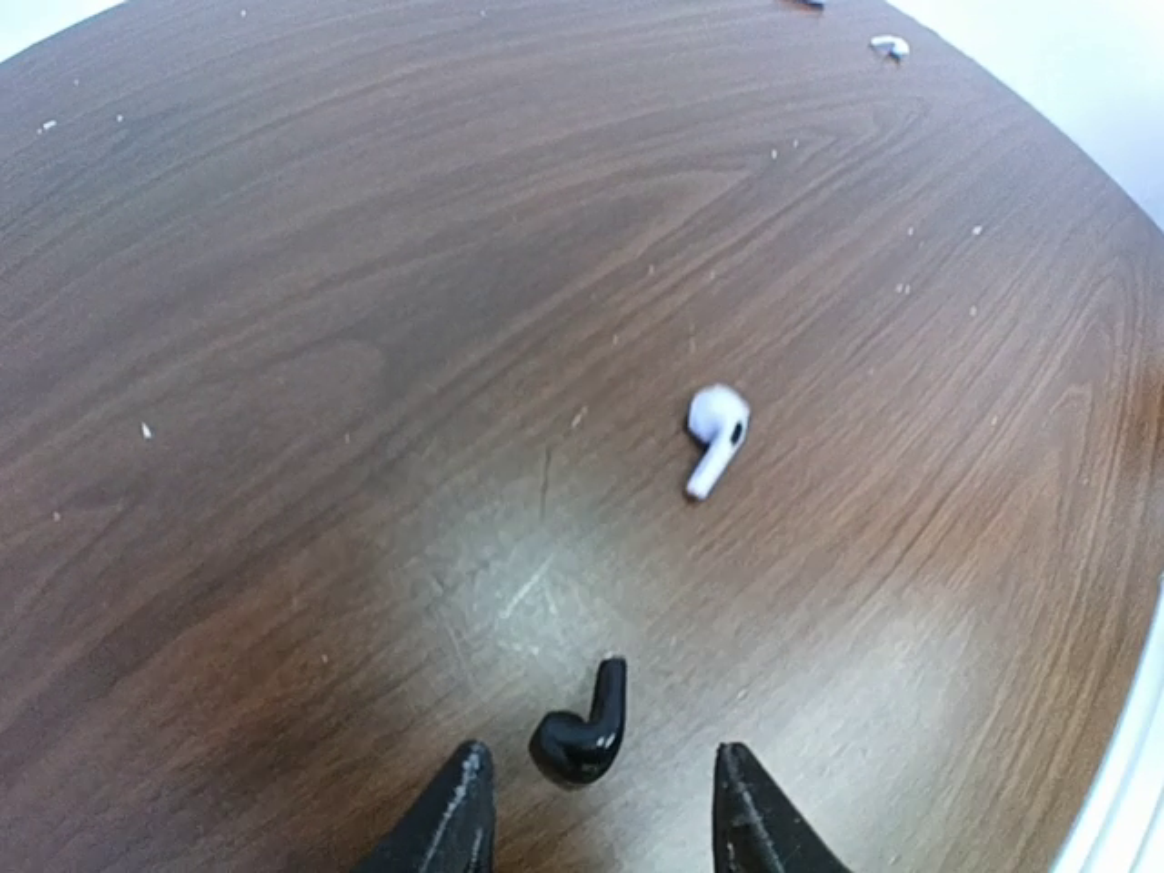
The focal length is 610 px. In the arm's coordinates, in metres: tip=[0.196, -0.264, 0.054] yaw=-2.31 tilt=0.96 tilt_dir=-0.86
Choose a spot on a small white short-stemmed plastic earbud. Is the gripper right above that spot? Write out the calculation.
Small white short-stemmed plastic earbud: pixel (717, 417)
Going straight down, the gripper lands at: (573, 773)
Error right in the image ≈ 0.037 m
Error up in the image ≈ 0.095 m
Image right, in the arm's axes = (cos(yaw), sin(yaw)) = (cos(-2.31), sin(-2.31)) = (-0.674, -0.739)
Image up, in the arm's axes = (-sin(yaw), cos(yaw)) = (0.739, -0.674)
Move = error right * image right + error up * image up = 0.037 * (-0.674, -0.739) + 0.095 * (0.739, -0.674) = (0.045, -0.091) m
New position = tip + move = (0.196, -0.264) + (0.045, -0.091) = (0.241, -0.355) m
Length of the move = sqrt(0.045^2 + (-0.091)^2) = 0.102 m
Lined up (within 0.02 m)? 0.102 >= 0.02, so no
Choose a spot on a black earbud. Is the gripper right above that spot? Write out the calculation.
Black earbud: pixel (575, 750)
Going straight down, the gripper lands at: (573, 773)
Error right in the image ≈ 0.000 m
Error up in the image ≈ 0.006 m
Image right, in the arm's axes = (cos(yaw), sin(yaw)) = (cos(-2.31), sin(-2.31)) = (-0.674, -0.739)
Image up, in the arm's axes = (-sin(yaw), cos(yaw)) = (0.739, -0.674)
Move = error right * image right + error up * image up = 0.000 * (-0.674, -0.739) + 0.006 * (0.739, -0.674) = (0.004, -0.004) m
New position = tip + move = (0.196, -0.264) + (0.004, -0.004) = (0.200, -0.268) m
Length of the move = sqrt(0.004^2 + (-0.004)^2) = 0.006 m
Lined up (within 0.02 m)? 0.006 < 0.02, so yes
